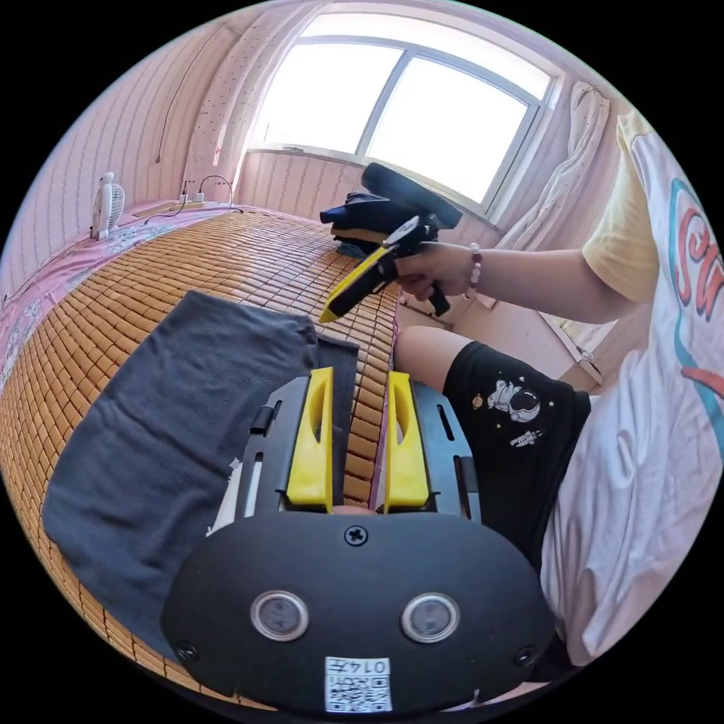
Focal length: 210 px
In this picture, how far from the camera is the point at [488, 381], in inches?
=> 9.9 in
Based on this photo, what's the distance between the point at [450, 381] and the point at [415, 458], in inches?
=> 9.5 in
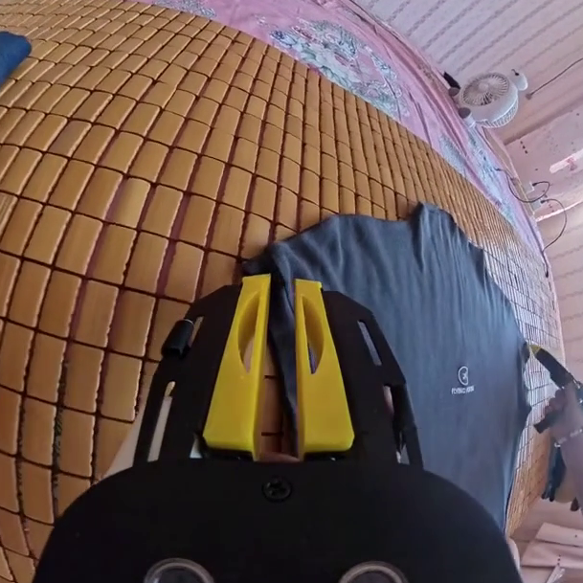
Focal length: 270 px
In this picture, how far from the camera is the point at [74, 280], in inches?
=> 5.3 in
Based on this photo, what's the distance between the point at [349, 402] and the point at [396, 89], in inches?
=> 27.7 in
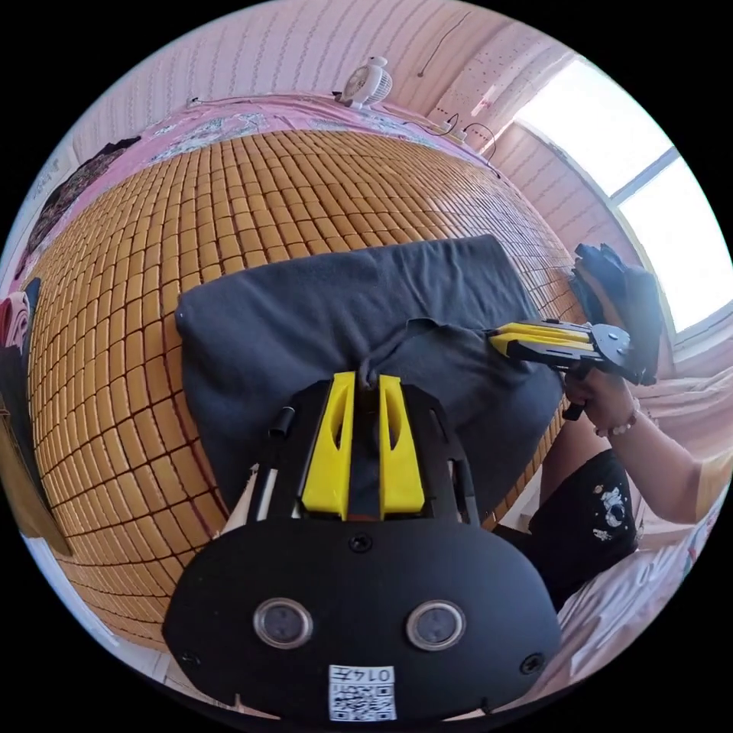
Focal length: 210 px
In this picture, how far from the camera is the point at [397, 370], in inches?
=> 7.6 in
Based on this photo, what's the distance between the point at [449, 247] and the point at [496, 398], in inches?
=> 8.3 in
